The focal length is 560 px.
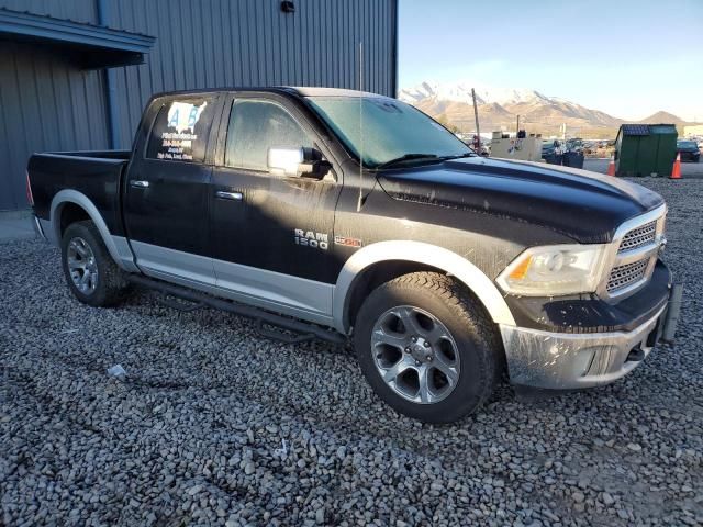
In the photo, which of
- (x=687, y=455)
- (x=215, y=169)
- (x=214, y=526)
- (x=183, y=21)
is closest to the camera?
(x=214, y=526)

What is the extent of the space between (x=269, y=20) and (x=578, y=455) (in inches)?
519

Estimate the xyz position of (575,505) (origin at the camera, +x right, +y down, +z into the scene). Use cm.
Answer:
(100, 108, 249)

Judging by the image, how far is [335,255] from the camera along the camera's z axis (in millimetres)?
3330

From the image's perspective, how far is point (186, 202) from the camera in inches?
162

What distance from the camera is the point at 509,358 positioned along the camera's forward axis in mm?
2830

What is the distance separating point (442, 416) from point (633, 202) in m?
1.56

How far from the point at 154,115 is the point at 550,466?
3817 millimetres

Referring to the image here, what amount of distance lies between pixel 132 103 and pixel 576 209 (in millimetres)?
10437

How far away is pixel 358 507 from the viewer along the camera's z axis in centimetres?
245

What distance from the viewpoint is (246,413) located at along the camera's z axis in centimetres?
327

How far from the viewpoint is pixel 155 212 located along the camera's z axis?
4340mm

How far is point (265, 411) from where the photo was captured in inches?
130

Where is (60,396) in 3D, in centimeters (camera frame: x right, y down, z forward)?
(-181, 83, 348)

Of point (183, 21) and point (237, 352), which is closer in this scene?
point (237, 352)

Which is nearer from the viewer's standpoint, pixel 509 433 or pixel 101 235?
pixel 509 433

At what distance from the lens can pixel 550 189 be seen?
3.02 metres

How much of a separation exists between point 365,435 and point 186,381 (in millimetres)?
1365

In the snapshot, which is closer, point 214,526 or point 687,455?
point 214,526

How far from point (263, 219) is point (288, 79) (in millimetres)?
11571

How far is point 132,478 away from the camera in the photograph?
266cm

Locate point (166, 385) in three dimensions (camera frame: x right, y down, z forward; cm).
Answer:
(-121, 80, 366)

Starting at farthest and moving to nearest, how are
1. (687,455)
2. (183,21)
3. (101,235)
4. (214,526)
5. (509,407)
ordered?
(183,21) > (101,235) > (509,407) > (687,455) > (214,526)
